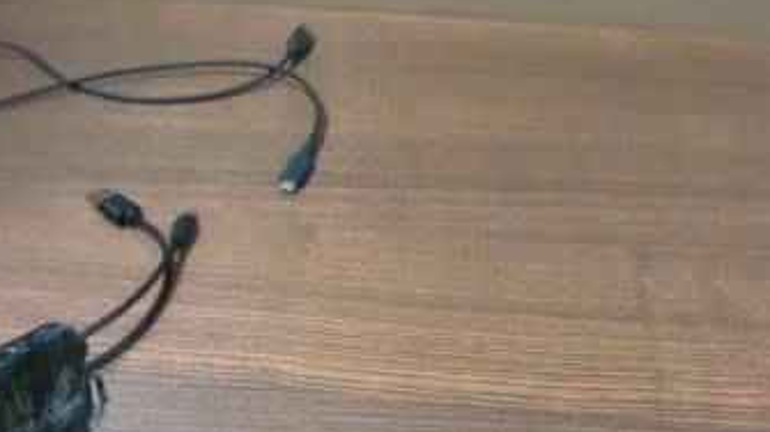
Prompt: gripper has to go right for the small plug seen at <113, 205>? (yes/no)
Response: no

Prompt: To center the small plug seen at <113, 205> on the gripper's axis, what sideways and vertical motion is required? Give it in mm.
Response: 175 left, then 142 down

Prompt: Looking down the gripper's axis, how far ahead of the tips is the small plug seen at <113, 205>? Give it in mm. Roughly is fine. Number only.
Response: 251

